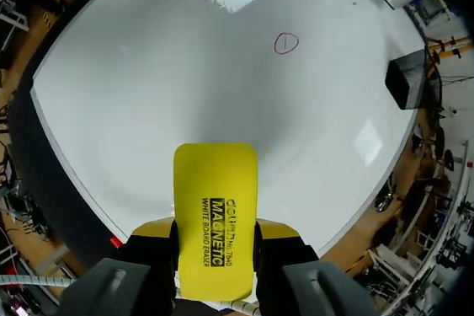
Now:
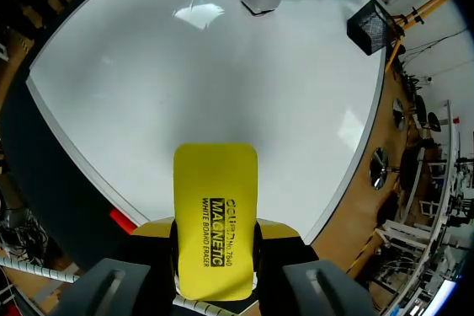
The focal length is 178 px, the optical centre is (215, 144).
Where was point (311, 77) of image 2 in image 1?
[327, 144]
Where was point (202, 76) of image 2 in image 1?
[200, 135]
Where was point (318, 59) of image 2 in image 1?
[342, 119]
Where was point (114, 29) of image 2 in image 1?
[111, 53]
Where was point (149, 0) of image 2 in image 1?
[152, 14]
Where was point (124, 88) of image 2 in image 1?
[119, 133]
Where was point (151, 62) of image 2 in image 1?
[147, 108]
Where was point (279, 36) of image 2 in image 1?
[304, 86]
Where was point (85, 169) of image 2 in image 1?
[88, 200]
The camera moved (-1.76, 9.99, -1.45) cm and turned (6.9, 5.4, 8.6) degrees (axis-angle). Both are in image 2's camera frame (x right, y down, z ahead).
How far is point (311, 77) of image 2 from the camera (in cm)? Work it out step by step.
In image 1: (327, 144)
Lens distortion: too large to triangulate
Depth ≈ 21.5 cm
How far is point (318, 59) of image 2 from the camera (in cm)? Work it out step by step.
In image 1: (342, 119)
Lens distortion: too large to triangulate
Depth ≈ 21.9 cm
